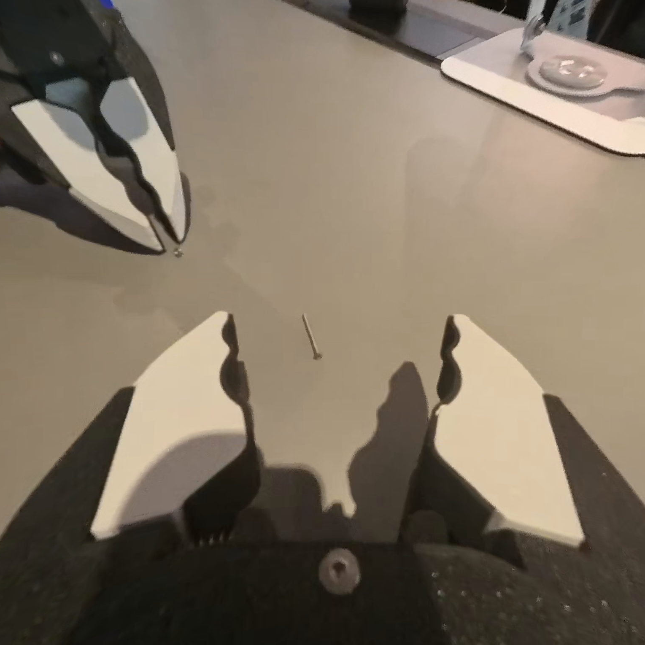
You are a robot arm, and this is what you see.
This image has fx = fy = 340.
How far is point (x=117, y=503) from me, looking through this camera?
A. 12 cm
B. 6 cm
B
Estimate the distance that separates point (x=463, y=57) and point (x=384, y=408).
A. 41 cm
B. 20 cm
A
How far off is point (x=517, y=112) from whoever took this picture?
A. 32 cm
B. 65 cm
A
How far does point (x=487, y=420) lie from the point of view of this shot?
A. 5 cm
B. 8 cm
B
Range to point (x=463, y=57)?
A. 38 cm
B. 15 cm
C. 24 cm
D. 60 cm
A
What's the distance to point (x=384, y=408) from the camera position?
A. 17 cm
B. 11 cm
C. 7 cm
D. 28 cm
A
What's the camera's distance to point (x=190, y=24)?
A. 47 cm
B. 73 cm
A
